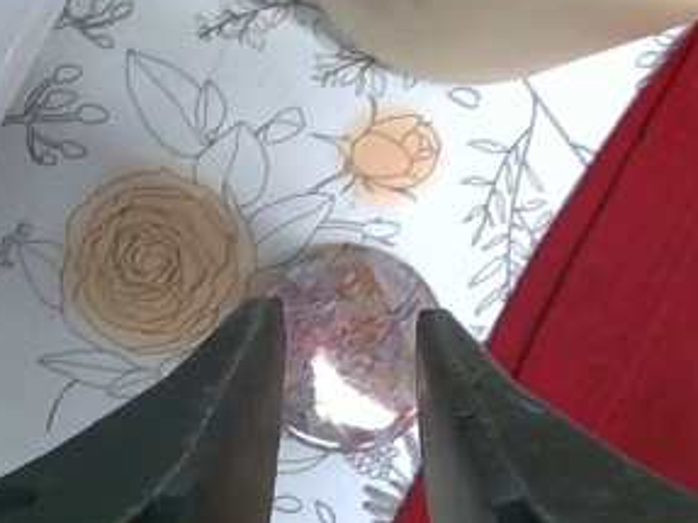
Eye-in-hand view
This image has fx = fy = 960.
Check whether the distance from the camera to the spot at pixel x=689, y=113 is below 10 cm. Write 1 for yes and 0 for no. 0
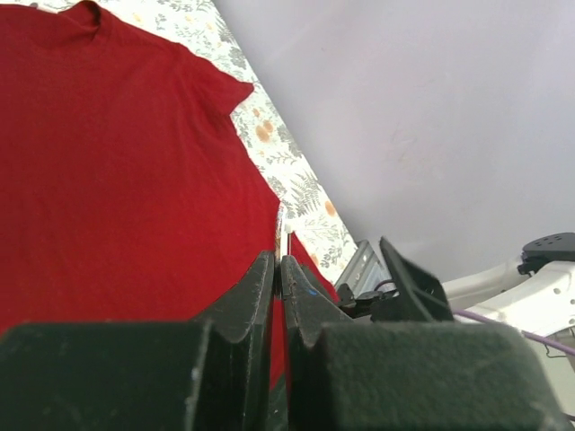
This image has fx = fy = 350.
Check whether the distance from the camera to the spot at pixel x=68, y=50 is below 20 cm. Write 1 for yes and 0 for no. 0
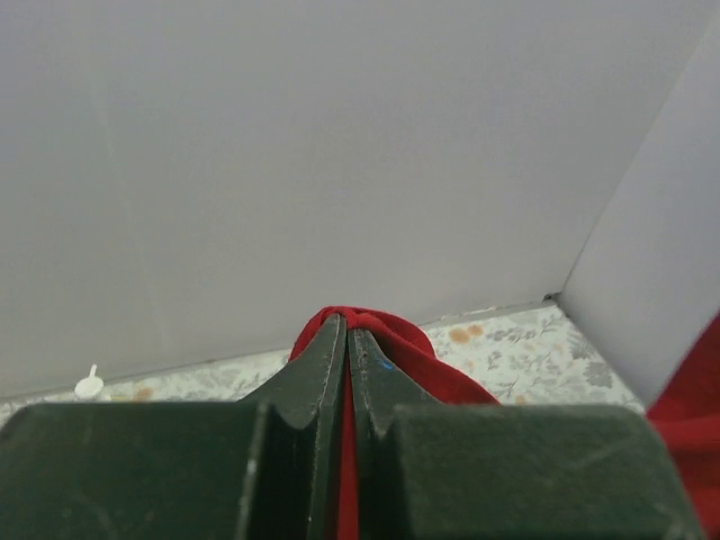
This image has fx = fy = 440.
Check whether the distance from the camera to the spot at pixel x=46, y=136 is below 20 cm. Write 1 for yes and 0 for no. 0
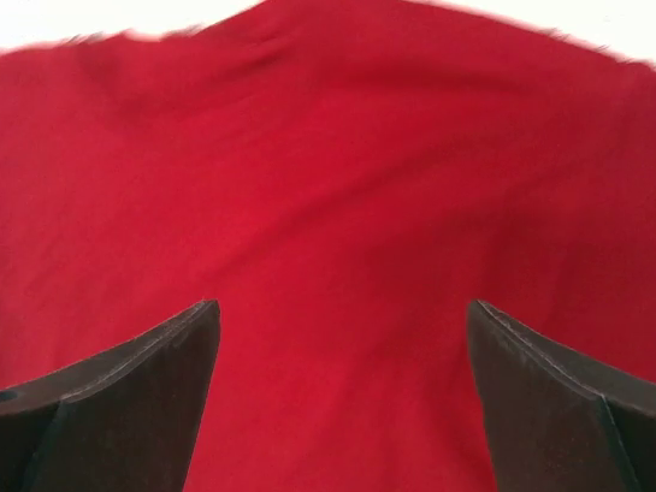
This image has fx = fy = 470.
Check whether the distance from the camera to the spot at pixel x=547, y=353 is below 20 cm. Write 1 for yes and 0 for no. 1
